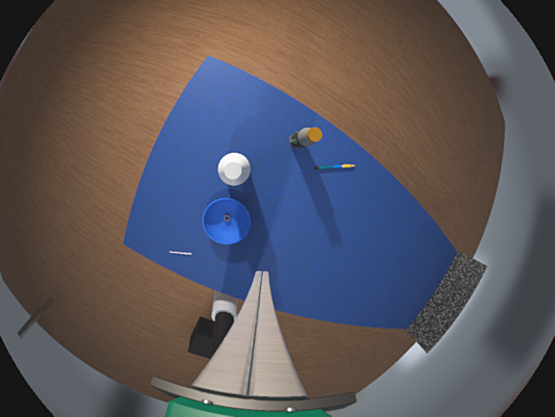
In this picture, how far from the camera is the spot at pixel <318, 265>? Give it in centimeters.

59.4

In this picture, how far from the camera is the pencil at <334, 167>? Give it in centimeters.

51.4

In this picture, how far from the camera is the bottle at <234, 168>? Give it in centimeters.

31.1

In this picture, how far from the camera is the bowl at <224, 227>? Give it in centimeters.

50.2

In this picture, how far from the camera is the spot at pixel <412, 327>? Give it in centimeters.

86.4

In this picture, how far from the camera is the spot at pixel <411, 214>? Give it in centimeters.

63.0

